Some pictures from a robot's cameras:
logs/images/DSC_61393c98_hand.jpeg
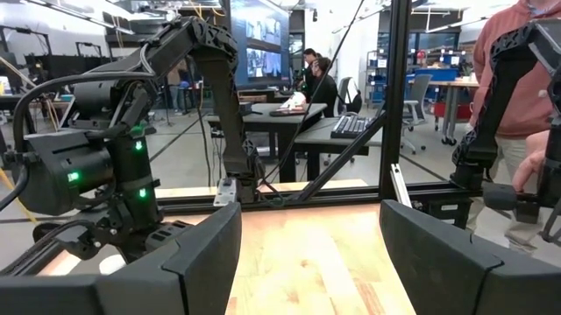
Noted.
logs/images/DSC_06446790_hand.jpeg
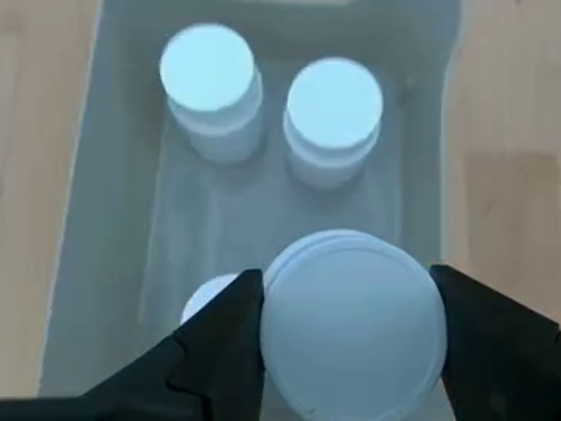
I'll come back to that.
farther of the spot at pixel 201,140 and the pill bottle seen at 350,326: spot at pixel 201,140
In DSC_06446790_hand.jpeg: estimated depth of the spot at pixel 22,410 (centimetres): 3.5
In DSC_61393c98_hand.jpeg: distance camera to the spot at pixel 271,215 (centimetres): 68.9
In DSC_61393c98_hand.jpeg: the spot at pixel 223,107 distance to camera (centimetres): 58.1
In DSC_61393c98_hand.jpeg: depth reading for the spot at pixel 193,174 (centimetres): 363.9
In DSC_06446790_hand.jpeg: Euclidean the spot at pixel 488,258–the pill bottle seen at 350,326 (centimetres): 17.1
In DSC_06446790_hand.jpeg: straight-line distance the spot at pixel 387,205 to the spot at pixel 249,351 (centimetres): 17.2
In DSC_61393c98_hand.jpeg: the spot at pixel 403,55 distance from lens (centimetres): 63.8
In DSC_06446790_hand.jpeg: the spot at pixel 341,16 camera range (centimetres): 22.3
